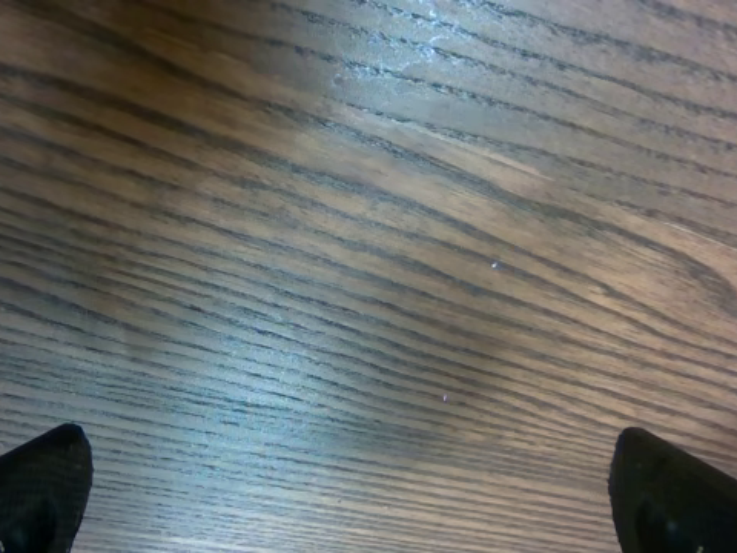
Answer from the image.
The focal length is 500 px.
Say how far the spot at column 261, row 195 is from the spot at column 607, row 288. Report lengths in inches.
3.4in
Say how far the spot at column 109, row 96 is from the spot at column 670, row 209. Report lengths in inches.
4.9in
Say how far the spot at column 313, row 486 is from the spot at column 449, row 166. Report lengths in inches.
3.6in
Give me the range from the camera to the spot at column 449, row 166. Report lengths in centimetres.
10.6cm
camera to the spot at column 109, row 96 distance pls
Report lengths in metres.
0.088m
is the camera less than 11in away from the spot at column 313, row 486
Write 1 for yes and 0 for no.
1
